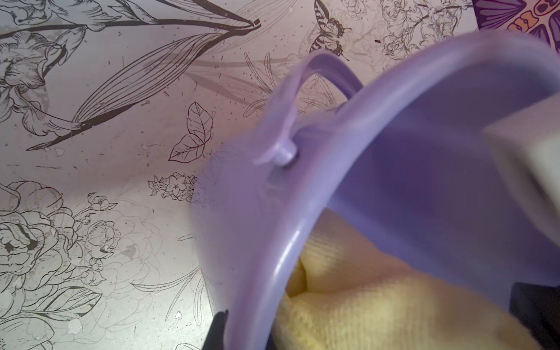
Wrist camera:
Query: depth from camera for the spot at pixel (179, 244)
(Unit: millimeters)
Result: 235
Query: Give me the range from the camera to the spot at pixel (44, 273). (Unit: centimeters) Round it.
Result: 18
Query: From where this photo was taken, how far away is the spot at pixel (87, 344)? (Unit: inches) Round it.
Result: 7
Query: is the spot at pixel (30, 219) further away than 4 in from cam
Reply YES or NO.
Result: YES
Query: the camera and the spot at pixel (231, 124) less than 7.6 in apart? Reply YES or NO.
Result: NO
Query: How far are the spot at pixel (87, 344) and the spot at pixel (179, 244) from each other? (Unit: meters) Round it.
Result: 0.11
